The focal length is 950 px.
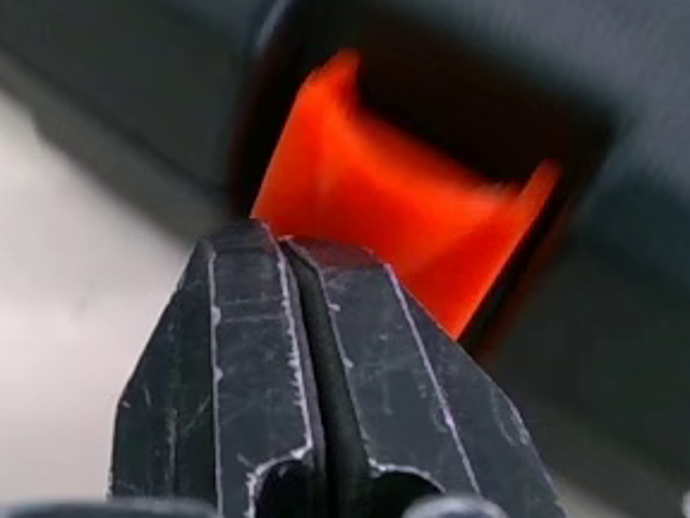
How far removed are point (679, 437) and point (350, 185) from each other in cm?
4.4

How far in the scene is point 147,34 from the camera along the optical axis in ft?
0.352

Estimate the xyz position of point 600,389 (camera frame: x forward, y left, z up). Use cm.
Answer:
(10.7, -2.7, -1.4)

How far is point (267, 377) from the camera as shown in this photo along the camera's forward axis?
6.8cm

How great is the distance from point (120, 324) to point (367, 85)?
0.196ft

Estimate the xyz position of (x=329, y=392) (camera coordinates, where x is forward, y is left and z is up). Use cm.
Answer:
(6.9, 0.1, -0.9)

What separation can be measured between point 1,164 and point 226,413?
0.340ft

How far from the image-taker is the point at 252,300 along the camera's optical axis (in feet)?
0.254

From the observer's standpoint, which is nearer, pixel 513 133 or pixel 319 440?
pixel 319 440

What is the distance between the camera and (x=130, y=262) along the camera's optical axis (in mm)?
147

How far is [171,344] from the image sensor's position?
71mm

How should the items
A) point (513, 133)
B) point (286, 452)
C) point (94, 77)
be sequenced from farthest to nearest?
point (94, 77) → point (513, 133) → point (286, 452)

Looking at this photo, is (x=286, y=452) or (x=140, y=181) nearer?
(x=286, y=452)

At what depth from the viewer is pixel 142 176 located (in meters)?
0.135

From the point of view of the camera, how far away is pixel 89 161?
0.147m

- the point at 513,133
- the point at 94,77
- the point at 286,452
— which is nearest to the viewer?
the point at 286,452

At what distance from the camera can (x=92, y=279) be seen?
144 mm

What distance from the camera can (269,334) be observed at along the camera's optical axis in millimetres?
72

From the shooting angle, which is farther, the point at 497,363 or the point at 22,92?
the point at 22,92

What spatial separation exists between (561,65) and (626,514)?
0.177 feet

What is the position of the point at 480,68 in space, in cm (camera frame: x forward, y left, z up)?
(9.7, -1.3, 1.9)

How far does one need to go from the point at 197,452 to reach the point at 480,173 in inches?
2.09
